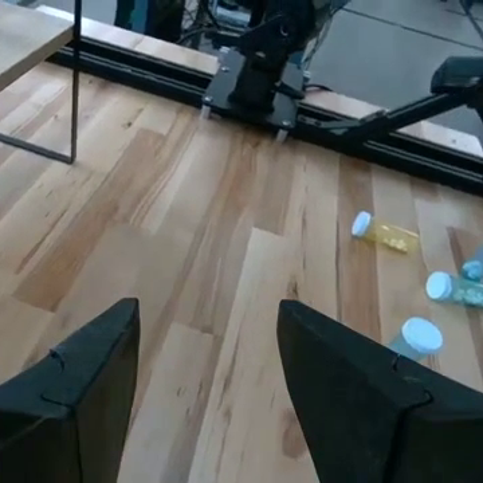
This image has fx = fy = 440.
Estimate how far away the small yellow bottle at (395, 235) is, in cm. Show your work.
Real size ≈ 7.3 cm
Edges: (354, 222), (418, 243)
Size in pixels = √((418 − 354)² + (243 − 222)²) = 67 px
Depth = focal length × real size ÷ size in pixels = 440 × 7.3 ÷ 67 = 47.9 cm
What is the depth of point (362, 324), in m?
0.385
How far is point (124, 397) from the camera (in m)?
0.085
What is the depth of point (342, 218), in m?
0.486
